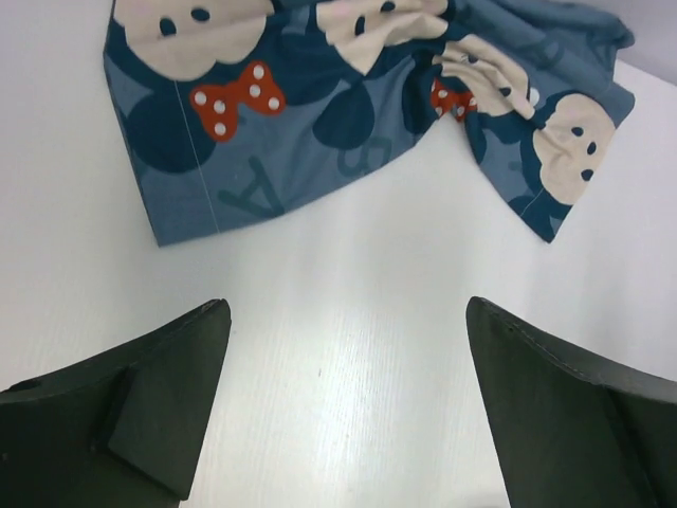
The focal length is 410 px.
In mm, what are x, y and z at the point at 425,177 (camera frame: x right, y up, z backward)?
(84, 79, -422)

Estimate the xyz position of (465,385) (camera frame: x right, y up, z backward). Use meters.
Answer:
(0.127, -0.136, -0.428)

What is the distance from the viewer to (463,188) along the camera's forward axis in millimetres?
437

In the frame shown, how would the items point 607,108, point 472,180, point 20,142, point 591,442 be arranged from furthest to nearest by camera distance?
1. point 607,108
2. point 472,180
3. point 20,142
4. point 591,442

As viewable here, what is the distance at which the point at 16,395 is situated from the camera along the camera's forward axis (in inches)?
2.58

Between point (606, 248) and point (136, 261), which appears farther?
point (606, 248)

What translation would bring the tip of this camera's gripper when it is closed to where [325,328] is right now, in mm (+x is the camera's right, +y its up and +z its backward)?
(-18, -49, -232)

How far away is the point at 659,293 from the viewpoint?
53.2cm

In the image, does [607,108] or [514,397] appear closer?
[514,397]

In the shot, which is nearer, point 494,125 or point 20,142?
point 20,142

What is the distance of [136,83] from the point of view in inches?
13.11

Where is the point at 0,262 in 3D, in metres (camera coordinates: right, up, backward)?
(-0.253, -0.006, -0.301)

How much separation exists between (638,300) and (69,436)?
0.62 m

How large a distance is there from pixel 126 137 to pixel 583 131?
19.54 inches

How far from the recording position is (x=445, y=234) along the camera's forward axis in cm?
42.7

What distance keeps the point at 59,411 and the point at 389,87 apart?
1.320ft

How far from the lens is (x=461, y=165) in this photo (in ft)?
1.44

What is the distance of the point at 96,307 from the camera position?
12.62 inches

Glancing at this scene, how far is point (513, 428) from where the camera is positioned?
107 millimetres

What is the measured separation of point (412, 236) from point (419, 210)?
2.8 centimetres

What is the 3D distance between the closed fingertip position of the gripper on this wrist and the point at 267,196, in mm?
238

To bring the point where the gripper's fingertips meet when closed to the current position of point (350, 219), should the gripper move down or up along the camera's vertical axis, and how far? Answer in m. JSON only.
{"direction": "up", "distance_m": 0.052}

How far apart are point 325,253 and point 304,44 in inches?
7.39

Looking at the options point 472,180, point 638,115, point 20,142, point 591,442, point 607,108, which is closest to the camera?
point 591,442

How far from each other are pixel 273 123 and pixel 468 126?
206mm

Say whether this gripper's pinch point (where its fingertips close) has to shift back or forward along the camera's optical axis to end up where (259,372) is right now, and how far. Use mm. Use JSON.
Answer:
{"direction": "forward", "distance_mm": 211}

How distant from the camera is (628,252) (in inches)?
20.31
